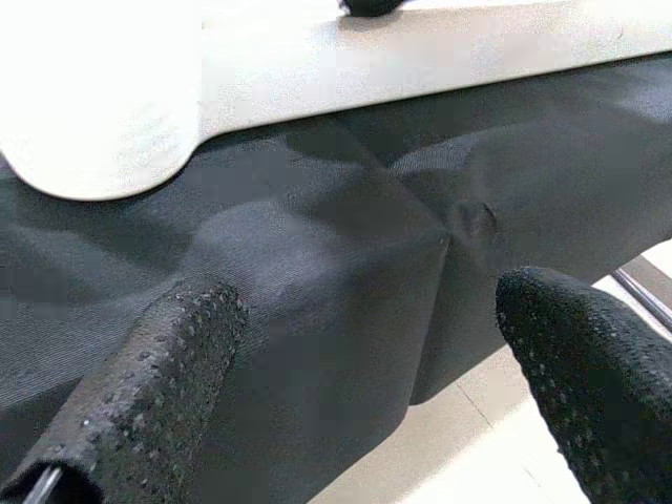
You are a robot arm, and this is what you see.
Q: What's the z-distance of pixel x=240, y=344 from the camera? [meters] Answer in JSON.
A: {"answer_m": 0.119}
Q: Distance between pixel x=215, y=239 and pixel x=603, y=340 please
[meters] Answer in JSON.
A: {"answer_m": 0.116}
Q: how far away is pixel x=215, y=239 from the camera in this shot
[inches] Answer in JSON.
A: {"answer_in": 5.7}
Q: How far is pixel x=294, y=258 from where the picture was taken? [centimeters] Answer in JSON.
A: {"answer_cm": 14.7}
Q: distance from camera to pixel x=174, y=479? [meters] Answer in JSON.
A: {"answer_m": 0.064}
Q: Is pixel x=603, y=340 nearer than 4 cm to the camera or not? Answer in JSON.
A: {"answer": false}
